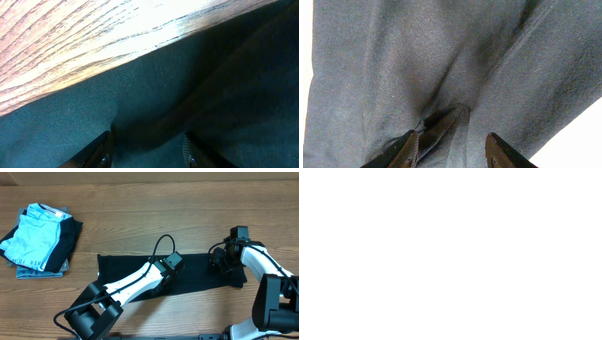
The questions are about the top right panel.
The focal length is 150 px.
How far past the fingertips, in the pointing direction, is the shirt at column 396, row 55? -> 3.0 cm
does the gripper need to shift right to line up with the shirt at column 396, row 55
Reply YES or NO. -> NO
